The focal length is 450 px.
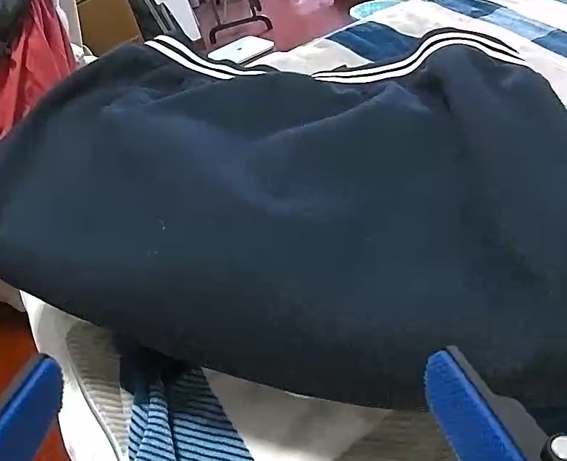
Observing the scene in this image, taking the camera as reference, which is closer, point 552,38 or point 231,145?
point 231,145

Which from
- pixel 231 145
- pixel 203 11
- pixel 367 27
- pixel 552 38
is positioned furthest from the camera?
pixel 203 11

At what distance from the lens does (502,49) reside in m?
0.39

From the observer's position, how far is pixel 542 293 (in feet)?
0.72

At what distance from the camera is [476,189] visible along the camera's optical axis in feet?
0.89

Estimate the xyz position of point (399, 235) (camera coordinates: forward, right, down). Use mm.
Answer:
(266, 71, 3)

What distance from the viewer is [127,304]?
26.6 cm

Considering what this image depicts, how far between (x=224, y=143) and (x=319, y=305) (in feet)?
0.54

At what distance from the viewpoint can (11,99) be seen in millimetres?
794

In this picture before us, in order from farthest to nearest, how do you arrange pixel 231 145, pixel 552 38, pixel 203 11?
pixel 203 11 > pixel 552 38 > pixel 231 145

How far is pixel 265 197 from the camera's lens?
29.0cm

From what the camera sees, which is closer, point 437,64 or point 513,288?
point 513,288

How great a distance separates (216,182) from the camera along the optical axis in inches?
11.57

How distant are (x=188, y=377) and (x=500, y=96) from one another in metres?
0.35

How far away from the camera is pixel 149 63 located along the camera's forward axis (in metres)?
0.47

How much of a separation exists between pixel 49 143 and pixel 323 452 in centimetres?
36.8

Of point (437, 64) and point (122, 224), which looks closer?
point (122, 224)

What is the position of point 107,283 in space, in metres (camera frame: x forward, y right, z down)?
(0.271, -0.114, 0.035)

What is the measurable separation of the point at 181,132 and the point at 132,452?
0.26 metres

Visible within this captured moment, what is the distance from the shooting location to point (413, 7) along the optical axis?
909mm

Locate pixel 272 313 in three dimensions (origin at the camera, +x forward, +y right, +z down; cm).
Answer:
(24.0, -0.6, 4.5)

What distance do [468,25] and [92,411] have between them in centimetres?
92.7

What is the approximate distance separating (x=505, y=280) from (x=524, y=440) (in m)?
0.17
